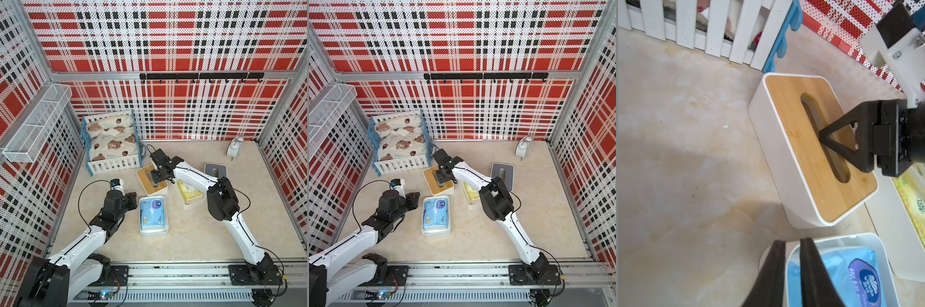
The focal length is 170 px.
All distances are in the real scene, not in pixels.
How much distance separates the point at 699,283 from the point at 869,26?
0.618 meters

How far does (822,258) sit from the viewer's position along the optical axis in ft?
0.480

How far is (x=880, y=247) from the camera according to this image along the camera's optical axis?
0.177 meters

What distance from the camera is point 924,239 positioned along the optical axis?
22.7cm

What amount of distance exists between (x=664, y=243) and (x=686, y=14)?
0.727ft

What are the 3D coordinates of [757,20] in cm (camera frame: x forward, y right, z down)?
(22.0, -1.6, -15.8)

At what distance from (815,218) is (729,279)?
0.095 m

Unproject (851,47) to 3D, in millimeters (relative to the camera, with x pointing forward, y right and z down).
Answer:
(495, 243, -301)

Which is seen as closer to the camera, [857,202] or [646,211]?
[646,211]

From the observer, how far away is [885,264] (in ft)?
0.562

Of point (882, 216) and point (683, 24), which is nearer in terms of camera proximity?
point (683, 24)

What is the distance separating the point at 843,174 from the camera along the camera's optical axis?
0.683ft

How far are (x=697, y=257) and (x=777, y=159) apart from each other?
0.116m

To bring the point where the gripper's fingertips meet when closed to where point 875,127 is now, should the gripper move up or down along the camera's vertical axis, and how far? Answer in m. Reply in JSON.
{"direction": "up", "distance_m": 0.072}

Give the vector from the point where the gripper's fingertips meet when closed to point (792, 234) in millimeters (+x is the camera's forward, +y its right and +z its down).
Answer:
(110, 14, 40)

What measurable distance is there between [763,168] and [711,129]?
0.245ft

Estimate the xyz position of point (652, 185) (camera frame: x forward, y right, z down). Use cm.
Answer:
(17.0, -10.7, 2.7)

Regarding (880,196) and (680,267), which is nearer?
(680,267)

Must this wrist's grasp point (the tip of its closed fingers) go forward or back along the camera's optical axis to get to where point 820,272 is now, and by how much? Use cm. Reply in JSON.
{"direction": "back", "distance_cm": 2.7}

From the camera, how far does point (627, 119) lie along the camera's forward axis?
0.597 ft

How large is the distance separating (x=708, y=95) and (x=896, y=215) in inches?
11.96

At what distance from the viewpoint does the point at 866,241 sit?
0.177 metres

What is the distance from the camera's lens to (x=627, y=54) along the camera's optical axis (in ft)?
0.676

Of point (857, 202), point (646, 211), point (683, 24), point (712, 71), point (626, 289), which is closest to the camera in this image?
point (626, 289)

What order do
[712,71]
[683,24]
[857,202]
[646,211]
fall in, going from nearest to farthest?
[646,211]
[857,202]
[683,24]
[712,71]

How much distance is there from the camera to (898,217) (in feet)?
0.765

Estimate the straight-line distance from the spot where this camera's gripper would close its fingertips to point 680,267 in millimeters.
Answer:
113
